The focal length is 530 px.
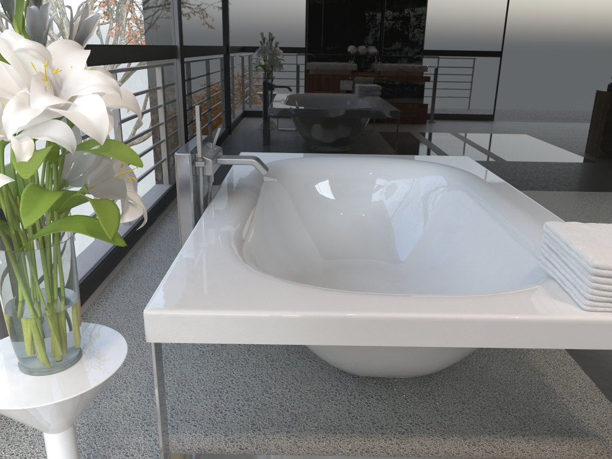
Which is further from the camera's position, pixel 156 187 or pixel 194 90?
pixel 156 187

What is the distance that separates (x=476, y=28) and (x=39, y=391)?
153 inches

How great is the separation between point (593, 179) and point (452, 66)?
152 centimetres

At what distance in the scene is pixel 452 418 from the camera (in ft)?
5.41

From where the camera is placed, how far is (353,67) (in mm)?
4054

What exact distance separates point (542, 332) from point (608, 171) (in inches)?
145

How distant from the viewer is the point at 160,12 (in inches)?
241

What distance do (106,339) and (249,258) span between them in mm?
551

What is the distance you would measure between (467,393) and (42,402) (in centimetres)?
133

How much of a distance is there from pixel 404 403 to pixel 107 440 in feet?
2.99

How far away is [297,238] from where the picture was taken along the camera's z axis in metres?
2.70

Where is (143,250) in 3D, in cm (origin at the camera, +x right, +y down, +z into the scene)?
(-90, 14, 295)

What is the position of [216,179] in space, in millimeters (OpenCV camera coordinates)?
(-735, -364, 4329)

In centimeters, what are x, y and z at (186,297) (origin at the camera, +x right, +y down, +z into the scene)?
(-29, 18, 129)

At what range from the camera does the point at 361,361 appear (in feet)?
5.22

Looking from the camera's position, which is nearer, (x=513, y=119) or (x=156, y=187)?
(x=513, y=119)

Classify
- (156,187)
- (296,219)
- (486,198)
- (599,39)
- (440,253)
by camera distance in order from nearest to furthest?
(486,198)
(440,253)
(296,219)
(599,39)
(156,187)

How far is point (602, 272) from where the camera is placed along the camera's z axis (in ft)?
4.02

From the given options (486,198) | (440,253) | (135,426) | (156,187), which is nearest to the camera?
(135,426)

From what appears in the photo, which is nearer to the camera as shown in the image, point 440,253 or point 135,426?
point 135,426

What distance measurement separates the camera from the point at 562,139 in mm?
4230

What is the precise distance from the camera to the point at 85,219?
3.05 feet

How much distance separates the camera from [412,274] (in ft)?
8.47
